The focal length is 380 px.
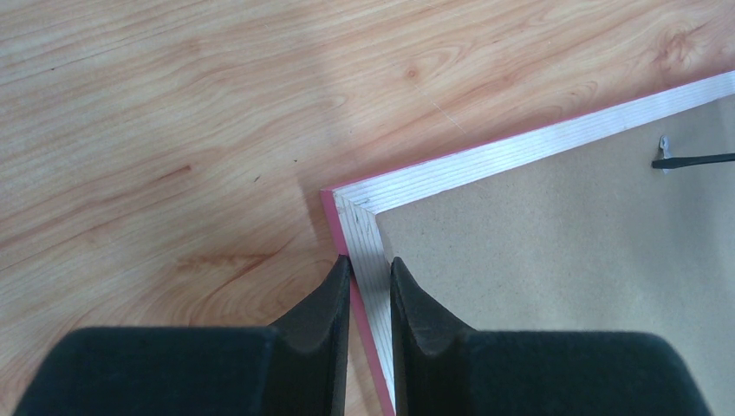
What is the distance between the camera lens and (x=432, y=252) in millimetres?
168

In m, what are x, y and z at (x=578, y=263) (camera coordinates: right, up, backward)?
(0.110, -0.027, -0.200)

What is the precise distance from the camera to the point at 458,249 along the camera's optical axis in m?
0.173

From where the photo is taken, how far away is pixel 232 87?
139 mm

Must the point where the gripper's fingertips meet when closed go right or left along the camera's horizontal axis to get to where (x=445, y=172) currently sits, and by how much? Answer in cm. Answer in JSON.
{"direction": "right", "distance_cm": 3.1}

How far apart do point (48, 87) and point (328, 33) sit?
9.8 cm

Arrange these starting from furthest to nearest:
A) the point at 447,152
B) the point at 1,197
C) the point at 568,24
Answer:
the point at 568,24 → the point at 447,152 → the point at 1,197

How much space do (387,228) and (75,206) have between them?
112mm

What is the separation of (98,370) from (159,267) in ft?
0.375

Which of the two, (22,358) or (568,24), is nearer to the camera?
(22,358)

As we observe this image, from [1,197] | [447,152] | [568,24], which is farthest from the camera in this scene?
[568,24]

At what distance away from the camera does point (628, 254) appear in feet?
0.700

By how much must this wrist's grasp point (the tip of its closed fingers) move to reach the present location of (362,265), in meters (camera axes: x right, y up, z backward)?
(-0.004, -0.003, 0.002)

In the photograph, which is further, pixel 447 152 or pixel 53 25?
pixel 447 152

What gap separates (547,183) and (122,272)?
189mm

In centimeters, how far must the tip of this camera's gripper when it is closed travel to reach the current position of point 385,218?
2.0

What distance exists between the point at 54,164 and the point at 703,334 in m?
0.354

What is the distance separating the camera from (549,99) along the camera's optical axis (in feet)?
0.650

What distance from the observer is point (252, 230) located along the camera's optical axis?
0.476 ft

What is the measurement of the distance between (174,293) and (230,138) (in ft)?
0.199

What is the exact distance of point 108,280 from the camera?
0.128 m

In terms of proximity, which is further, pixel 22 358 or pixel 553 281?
pixel 553 281

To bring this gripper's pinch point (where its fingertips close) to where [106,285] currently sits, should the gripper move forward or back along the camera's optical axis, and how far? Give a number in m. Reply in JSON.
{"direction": "back", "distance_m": 0.021}

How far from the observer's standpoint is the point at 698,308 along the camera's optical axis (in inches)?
9.38

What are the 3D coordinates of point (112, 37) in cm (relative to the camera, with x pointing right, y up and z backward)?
(-8.8, 5.8, -12.4)

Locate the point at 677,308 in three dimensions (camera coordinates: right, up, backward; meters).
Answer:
(0.189, -0.060, -0.231)

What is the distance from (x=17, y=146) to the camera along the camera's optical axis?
11.7 cm
